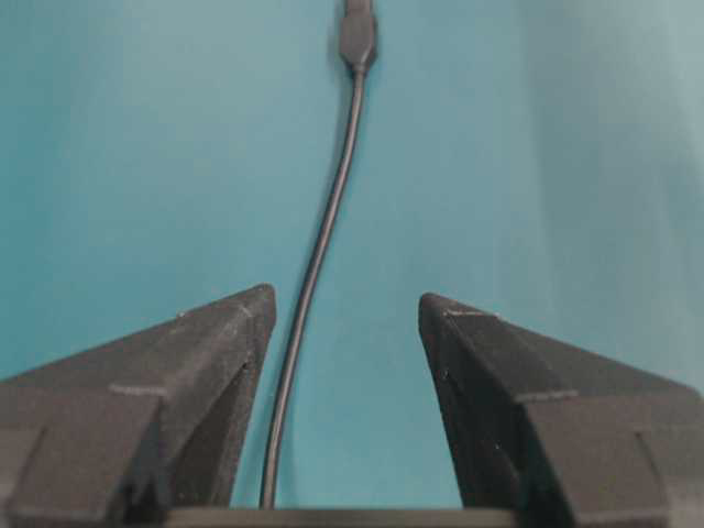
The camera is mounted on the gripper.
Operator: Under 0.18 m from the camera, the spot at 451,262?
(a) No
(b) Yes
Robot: (a)
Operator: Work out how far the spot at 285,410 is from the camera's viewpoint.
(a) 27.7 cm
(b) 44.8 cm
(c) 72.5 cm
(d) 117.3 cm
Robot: (a)
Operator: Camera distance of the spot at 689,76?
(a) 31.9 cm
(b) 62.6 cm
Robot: (a)
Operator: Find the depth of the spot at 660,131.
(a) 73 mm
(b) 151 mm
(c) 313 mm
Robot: (c)
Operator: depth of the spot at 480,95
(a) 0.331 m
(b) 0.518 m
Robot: (a)
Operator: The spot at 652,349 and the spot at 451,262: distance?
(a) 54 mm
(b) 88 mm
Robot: (b)
